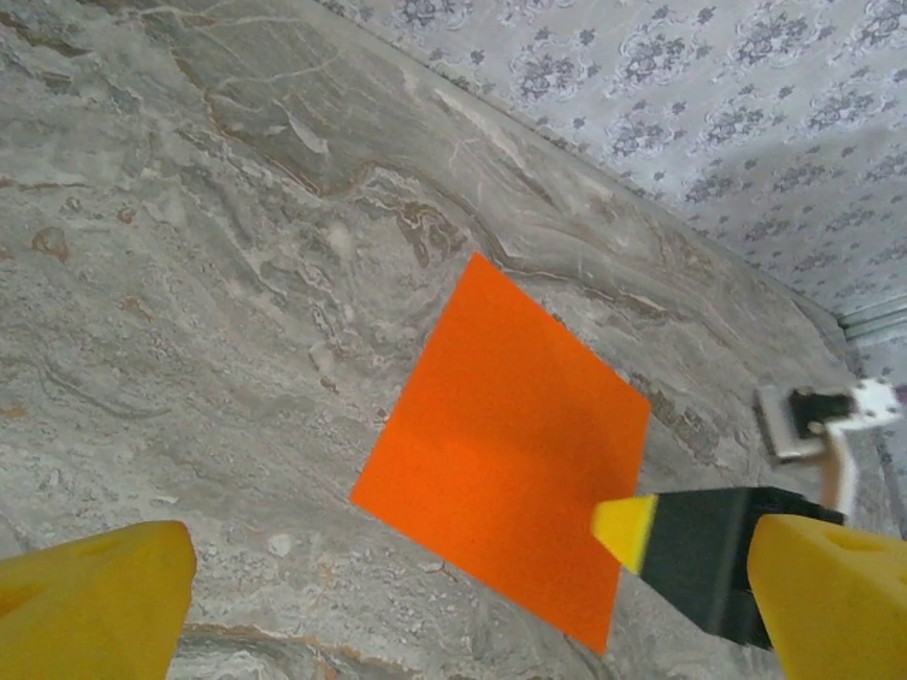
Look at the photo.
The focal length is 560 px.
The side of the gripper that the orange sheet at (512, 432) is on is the right.
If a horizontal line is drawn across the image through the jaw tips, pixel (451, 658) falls below it.
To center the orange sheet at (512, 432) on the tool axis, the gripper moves 29 millimeters to the right and 137 millimeters down.
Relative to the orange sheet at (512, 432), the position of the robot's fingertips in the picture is lower.
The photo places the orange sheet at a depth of 360 millimeters.
